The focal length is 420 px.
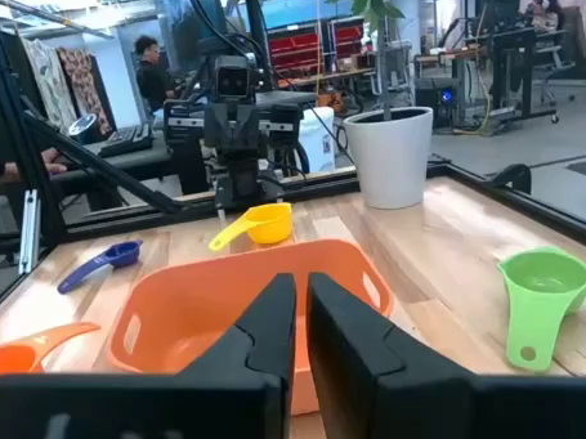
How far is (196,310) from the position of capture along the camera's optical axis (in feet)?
1.313

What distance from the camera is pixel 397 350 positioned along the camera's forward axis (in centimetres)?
6.7

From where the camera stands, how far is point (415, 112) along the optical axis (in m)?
0.674

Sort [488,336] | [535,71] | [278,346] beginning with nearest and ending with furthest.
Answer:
1. [278,346]
2. [488,336]
3. [535,71]

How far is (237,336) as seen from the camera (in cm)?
7.0

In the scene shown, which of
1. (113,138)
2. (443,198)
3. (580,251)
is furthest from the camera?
(113,138)

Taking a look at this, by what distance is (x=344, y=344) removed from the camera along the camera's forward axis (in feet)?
0.230

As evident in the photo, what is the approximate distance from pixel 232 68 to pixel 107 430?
0.604 meters

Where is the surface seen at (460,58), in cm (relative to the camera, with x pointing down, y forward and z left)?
(-182.8, 487.4, -188.7)

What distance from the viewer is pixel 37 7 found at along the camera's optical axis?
3943 mm

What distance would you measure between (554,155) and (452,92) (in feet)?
5.472

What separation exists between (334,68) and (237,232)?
4862 millimetres

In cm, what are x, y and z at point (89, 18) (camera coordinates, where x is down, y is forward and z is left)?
(-206.3, 412.1, 209.0)

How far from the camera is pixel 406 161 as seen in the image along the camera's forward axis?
646 millimetres

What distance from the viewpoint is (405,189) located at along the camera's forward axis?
667 millimetres

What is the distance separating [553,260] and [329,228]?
0.301 metres

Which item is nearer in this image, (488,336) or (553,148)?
(488,336)

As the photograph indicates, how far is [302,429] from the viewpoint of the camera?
0.296 meters

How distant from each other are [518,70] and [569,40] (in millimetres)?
632

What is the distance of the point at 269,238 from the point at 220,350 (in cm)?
54.8

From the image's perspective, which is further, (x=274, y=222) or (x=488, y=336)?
(x=274, y=222)

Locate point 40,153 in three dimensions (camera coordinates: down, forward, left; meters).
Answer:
(-0.114, 0.688, 0.436)
